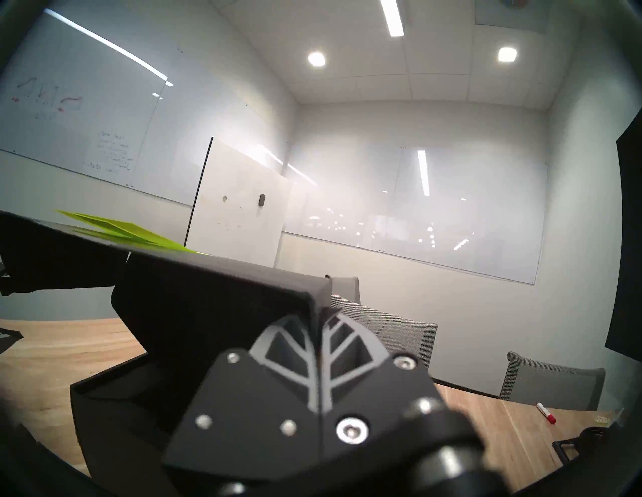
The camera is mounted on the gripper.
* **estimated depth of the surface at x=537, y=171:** 6.6 feet
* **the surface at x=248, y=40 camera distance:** 7.5 feet
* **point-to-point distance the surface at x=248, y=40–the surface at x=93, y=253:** 10.0 feet
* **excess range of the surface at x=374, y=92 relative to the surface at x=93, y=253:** 8.3 feet
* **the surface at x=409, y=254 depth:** 8.1 feet
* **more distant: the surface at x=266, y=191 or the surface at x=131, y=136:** the surface at x=266, y=191
